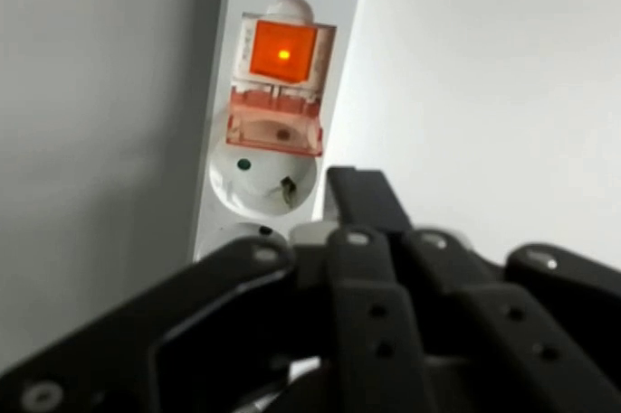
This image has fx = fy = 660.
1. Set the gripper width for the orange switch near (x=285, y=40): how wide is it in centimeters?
Best guess: 2.1cm.
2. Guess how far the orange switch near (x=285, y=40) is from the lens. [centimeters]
The orange switch near (x=285, y=40) sits about 23.1cm away.
